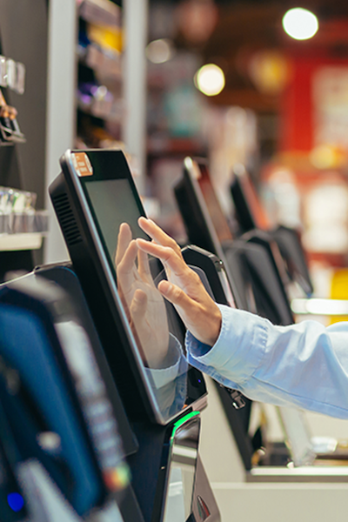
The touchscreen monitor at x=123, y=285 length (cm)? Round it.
34
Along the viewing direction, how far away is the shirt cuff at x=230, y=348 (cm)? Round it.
134
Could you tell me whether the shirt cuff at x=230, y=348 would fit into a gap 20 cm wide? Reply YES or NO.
YES
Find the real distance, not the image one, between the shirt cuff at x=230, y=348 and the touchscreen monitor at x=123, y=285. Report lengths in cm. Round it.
20
